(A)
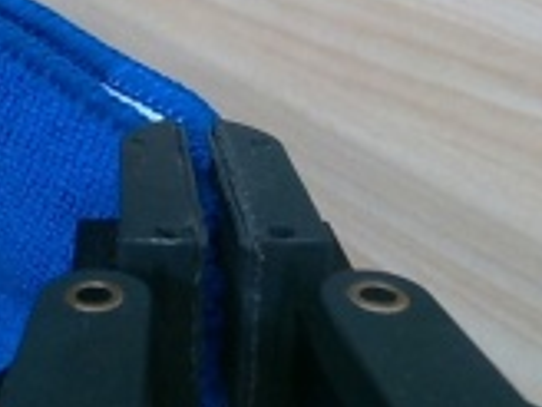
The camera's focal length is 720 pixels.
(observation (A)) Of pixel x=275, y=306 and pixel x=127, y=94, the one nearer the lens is pixel x=275, y=306.
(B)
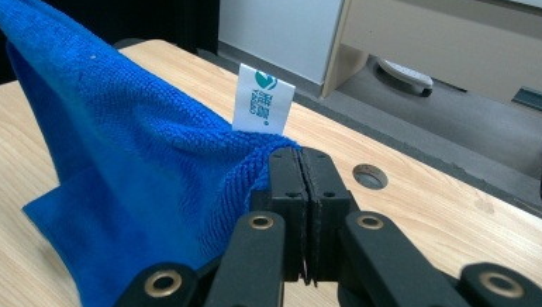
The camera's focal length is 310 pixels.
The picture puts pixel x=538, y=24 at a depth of 1.048 meters.
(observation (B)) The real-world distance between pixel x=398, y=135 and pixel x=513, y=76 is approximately 0.507 meters.
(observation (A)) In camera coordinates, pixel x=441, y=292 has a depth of 0.209 meters.
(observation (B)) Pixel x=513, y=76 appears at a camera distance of 1.162 meters.
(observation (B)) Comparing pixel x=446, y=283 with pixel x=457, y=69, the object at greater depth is pixel x=457, y=69.
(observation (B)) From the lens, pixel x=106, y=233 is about 0.297 meters away.
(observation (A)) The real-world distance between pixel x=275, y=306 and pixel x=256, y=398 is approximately 0.011 meters.
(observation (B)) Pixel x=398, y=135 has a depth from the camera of 1.518 meters.
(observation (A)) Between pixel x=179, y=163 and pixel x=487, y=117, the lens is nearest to pixel x=179, y=163.
